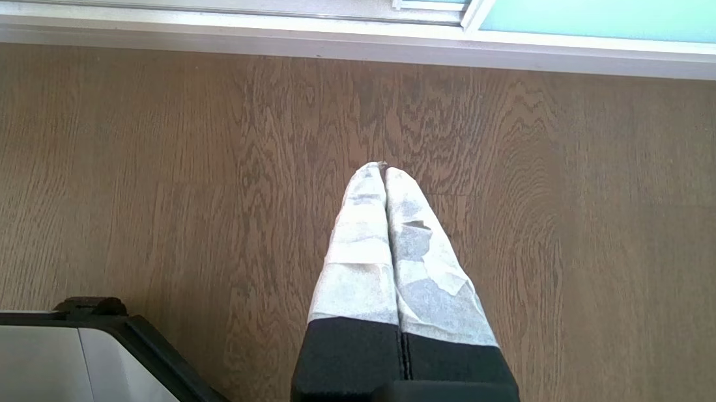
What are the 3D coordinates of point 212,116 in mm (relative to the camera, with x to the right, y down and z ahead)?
(-241, -139, 683)

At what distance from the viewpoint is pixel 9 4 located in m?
0.612

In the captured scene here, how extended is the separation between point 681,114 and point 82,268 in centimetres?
102.0

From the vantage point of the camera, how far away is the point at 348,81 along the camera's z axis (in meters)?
0.704

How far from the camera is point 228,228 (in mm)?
661

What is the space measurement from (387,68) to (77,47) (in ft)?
1.704

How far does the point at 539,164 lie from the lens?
702 millimetres

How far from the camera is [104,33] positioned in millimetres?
655

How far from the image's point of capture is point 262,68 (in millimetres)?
699

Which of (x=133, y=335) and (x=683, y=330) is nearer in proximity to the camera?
(x=133, y=335)

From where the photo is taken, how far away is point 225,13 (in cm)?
63.6

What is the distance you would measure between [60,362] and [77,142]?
41.5 cm

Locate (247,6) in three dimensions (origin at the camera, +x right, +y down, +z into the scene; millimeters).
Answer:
(-170, -298, 636)

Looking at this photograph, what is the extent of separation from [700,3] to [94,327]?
0.822 metres

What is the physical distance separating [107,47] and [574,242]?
83.7 cm

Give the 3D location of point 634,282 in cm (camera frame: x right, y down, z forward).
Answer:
(45.0, 13.3, 69.9)

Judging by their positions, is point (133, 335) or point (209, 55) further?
point (209, 55)

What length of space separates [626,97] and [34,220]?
0.994 m

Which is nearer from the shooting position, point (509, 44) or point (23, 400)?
point (23, 400)

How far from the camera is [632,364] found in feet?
2.245

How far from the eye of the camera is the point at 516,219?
27.13 inches
